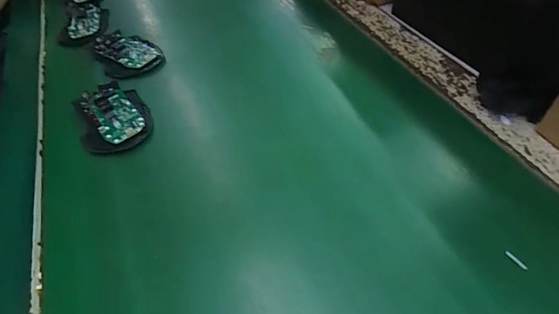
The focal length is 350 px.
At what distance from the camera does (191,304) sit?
0.90 metres

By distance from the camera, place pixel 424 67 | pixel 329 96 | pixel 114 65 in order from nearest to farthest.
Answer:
1. pixel 424 67
2. pixel 114 65
3. pixel 329 96

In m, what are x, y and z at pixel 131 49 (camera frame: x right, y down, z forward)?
(-0.218, -0.158, 0.520)

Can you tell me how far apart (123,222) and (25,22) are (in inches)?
18.33

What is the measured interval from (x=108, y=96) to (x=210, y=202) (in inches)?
15.99

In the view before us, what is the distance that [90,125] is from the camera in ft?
1.35

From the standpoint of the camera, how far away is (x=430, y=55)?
0.42 metres

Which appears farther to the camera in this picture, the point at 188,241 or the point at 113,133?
the point at 188,241

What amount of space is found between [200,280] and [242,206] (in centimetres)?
24.8

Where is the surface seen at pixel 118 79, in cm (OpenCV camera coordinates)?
(-22.1, -10.7, 48.5)

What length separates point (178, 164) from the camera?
2.418 ft

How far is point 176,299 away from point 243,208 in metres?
0.30

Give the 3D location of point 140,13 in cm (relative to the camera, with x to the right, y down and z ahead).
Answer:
(-55.5, -57.4, 141.5)

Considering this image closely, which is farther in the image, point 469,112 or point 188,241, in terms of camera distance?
point 188,241

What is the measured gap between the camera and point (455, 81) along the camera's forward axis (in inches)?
15.34

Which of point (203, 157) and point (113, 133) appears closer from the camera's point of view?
point (113, 133)

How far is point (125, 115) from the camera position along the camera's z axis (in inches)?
16.14

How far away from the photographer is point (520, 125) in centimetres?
33.8

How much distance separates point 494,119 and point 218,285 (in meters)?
0.75

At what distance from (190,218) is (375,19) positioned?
573mm

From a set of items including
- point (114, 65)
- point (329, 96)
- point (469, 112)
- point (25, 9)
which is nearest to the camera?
point (469, 112)

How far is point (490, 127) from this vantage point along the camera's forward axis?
34.0 centimetres

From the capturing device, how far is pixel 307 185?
72.9cm
